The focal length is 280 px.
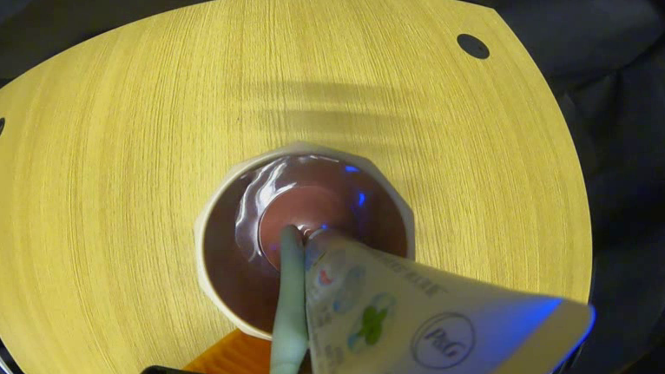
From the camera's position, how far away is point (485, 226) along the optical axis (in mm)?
229

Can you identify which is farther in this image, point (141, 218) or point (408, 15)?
point (408, 15)

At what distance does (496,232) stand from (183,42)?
38.4 cm

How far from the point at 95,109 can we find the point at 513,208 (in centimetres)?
45.1

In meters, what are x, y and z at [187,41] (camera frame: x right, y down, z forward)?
(-0.149, -0.178, 0.227)

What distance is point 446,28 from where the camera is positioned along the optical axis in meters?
0.27

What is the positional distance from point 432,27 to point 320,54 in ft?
0.51

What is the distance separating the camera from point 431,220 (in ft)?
0.73

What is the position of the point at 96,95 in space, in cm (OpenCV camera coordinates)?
(-25.7, -12.0, 20.7)

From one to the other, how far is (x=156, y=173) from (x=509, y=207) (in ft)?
1.08

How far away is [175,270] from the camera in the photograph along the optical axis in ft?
0.63

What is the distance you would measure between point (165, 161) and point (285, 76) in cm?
13.8

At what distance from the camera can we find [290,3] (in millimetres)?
248

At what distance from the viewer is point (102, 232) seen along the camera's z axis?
0.19 metres

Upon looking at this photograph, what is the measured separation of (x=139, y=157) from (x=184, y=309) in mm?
158

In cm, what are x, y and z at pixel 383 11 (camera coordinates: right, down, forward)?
(6.4, -23.5, 26.3)

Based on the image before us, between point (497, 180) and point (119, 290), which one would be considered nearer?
point (119, 290)

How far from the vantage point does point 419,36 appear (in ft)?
0.86

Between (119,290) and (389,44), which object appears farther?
(389,44)

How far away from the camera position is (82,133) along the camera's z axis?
0.660ft

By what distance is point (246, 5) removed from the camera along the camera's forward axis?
240 mm
